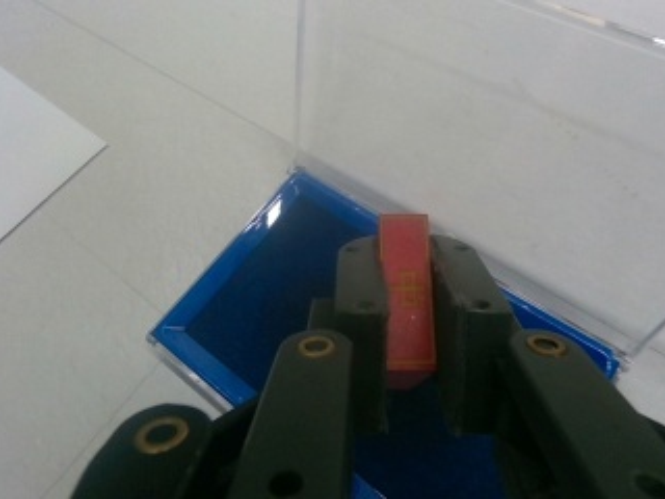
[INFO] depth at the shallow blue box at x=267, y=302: 161 mm
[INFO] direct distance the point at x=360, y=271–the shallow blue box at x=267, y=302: 76 mm
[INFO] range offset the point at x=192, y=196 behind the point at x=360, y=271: 115 mm
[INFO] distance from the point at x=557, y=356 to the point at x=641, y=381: 106 mm
